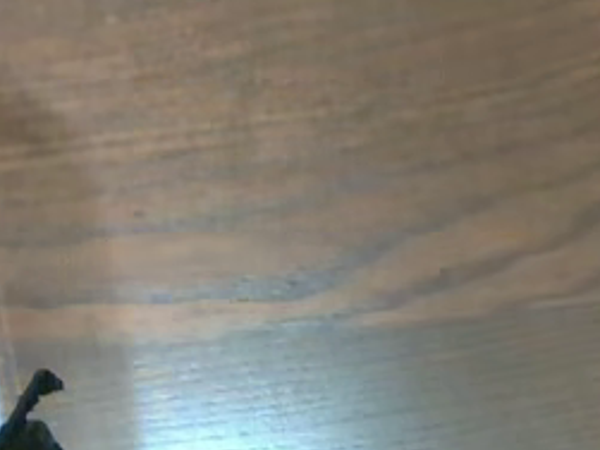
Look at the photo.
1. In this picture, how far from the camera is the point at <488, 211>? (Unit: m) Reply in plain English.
It's about 0.309 meters away.
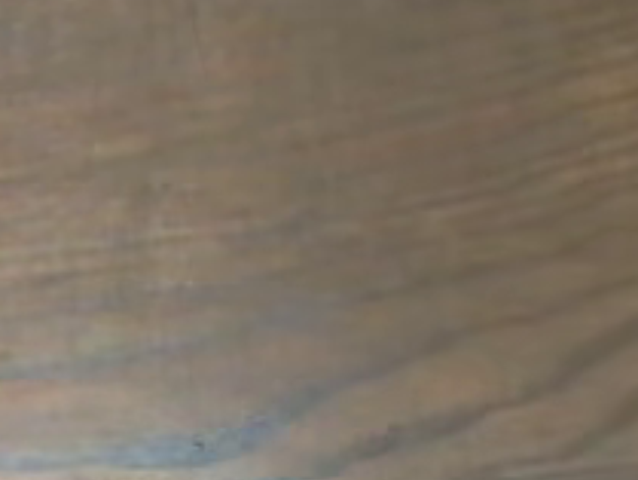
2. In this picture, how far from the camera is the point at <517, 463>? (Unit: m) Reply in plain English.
It's about 0.309 meters away.
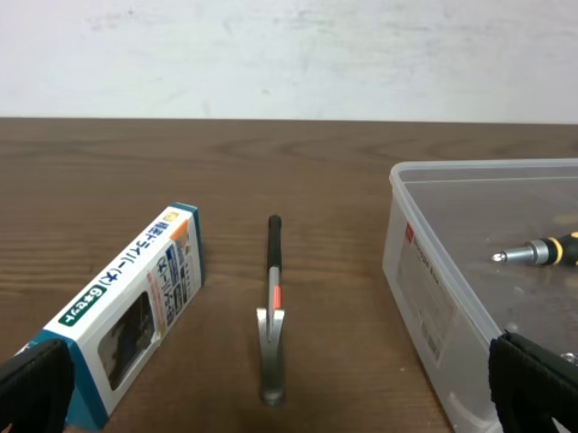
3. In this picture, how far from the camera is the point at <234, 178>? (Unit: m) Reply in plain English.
It's about 0.467 meters away.
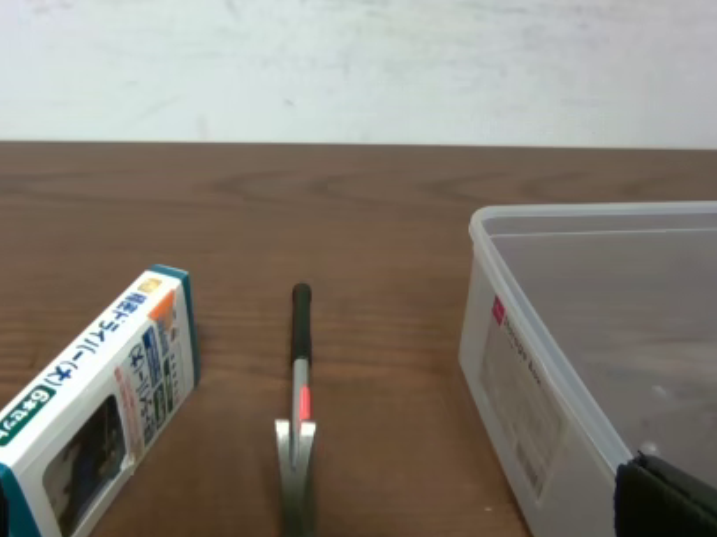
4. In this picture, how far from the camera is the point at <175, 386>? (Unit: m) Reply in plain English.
It's about 0.295 meters away.
